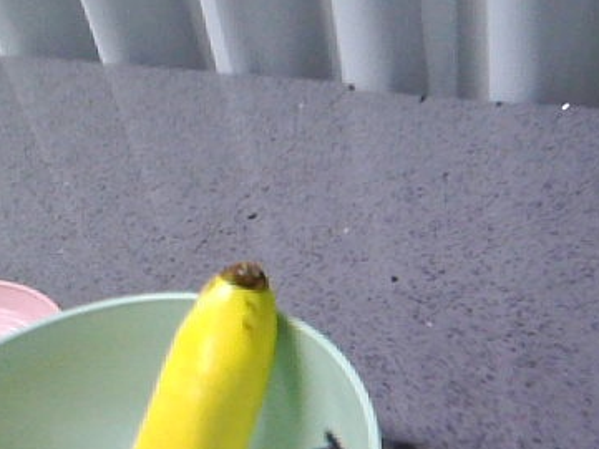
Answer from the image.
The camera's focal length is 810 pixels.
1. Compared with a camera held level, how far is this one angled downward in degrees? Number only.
33
